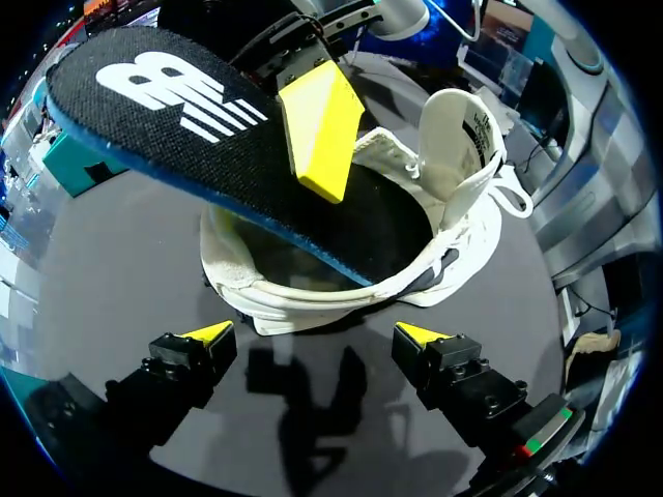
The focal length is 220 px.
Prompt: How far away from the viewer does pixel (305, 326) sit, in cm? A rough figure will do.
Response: 17

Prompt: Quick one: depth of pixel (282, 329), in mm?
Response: 171

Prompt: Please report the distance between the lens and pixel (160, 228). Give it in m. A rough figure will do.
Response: 0.21

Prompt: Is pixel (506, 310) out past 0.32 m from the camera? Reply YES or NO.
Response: NO

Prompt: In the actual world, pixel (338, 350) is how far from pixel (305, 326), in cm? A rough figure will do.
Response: 4

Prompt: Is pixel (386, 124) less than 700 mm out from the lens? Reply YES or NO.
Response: YES

